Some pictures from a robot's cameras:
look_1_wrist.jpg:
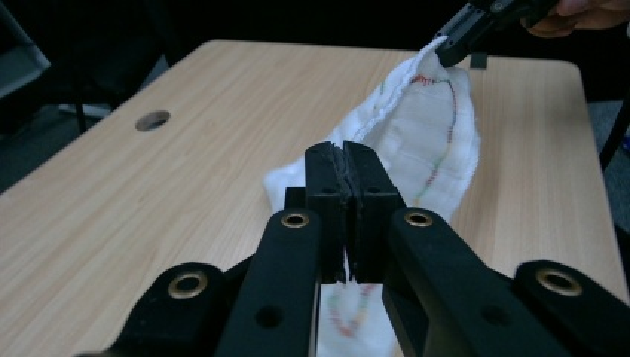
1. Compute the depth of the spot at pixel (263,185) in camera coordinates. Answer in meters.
0.329 meters
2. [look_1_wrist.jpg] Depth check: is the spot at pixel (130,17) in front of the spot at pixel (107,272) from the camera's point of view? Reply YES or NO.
NO
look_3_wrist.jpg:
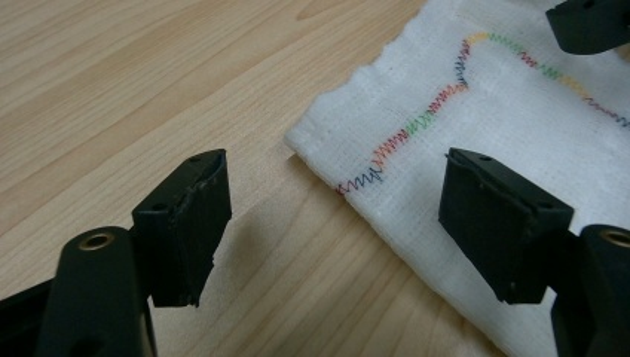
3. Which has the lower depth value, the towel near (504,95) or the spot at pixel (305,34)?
The towel near (504,95)
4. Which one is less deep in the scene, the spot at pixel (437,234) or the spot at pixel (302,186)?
The spot at pixel (437,234)
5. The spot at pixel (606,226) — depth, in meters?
0.067 meters
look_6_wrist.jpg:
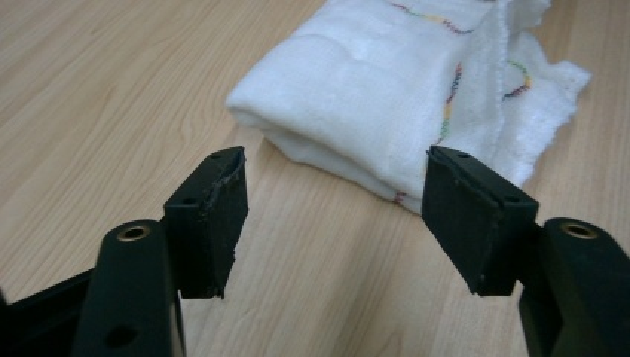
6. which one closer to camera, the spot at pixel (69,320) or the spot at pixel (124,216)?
The spot at pixel (69,320)
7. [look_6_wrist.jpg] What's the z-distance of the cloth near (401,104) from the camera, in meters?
0.158 meters
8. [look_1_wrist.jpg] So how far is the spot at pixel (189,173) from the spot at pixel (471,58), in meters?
0.405 meters
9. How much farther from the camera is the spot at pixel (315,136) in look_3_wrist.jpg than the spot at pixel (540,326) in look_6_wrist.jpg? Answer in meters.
0.042 meters
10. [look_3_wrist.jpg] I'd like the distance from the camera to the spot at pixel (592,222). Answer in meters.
0.103 meters
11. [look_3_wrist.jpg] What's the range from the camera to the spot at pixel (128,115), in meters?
0.130 meters
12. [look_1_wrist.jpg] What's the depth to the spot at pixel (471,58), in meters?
0.450 meters
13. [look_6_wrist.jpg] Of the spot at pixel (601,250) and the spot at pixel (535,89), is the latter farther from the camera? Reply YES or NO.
YES
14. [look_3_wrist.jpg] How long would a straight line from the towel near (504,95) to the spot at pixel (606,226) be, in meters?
0.074 meters
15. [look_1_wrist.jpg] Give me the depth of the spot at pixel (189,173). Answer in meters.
0.362 meters
